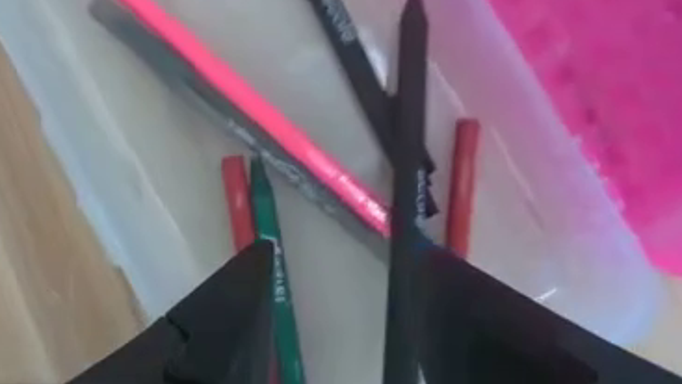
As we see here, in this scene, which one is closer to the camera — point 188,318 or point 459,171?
point 188,318

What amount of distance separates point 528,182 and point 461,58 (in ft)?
0.159

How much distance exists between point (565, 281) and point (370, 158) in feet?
0.257

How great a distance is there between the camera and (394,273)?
0.644ft

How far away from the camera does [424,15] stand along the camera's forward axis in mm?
207

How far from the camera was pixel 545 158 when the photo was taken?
198 millimetres

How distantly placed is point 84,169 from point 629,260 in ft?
0.582

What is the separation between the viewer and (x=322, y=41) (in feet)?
0.700

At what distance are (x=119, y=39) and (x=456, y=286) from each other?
164 millimetres

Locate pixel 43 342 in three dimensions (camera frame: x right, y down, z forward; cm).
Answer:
(-10.3, 5.2, 20.2)

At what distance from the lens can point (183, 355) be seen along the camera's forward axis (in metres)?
0.065

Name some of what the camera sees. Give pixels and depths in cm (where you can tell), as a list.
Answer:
- pink lid (601,10): 22.5 cm
- green pen (279,290)
- pink pen (231,86): 20.0 cm
- dark pen (406,216): 20.0 cm

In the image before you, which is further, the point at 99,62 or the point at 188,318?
the point at 99,62

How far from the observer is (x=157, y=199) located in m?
0.207

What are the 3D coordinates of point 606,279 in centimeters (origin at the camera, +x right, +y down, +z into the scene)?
(8.3, 2.7, 19.9)

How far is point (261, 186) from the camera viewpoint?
0.205m

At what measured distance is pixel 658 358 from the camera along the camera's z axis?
0.750ft
